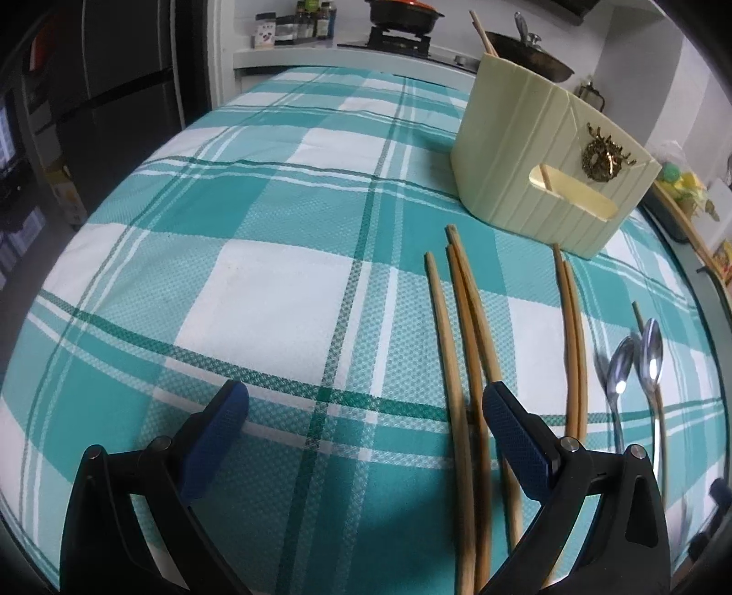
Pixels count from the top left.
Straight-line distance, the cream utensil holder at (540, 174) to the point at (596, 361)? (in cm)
about 13.6 centimeters
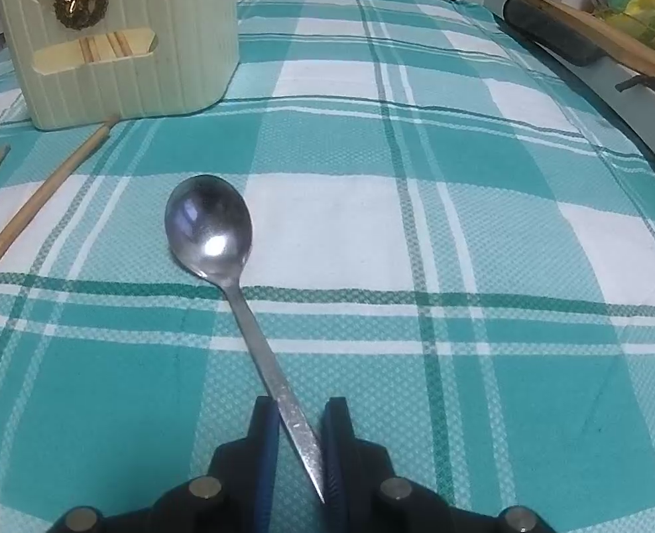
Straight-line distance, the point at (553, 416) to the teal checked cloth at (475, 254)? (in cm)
about 8.1 centimeters
